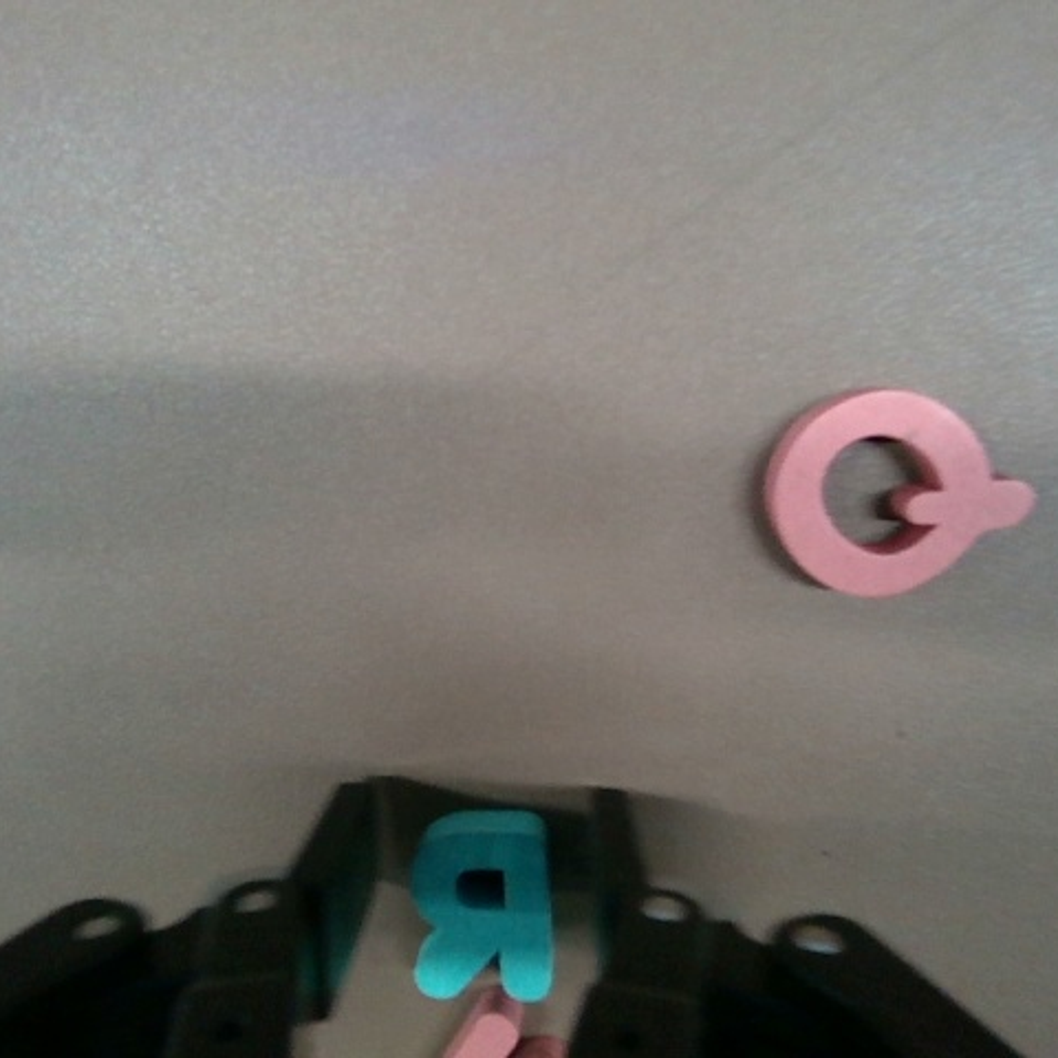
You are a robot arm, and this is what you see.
Q: I'm wondering whether the teal letter is less wide than 2 inches.
A: yes
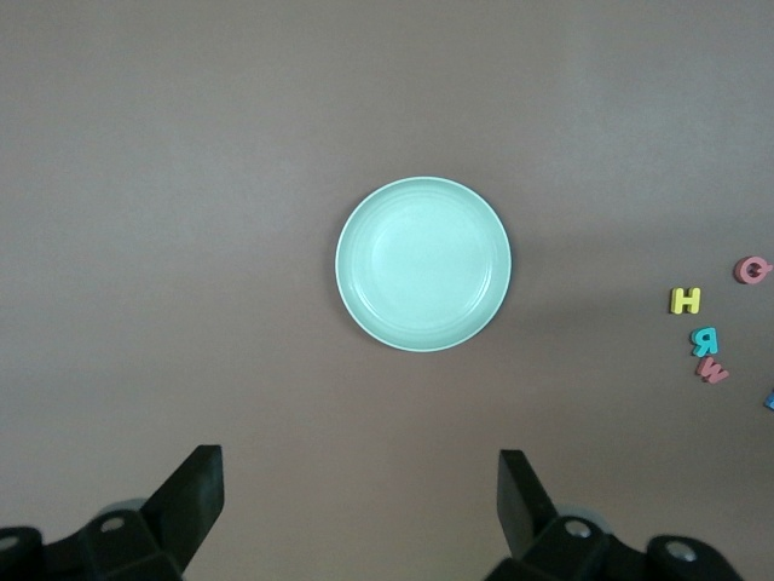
Q: I'm wondering whether the green plate is less wide than 10 inches.
A: yes
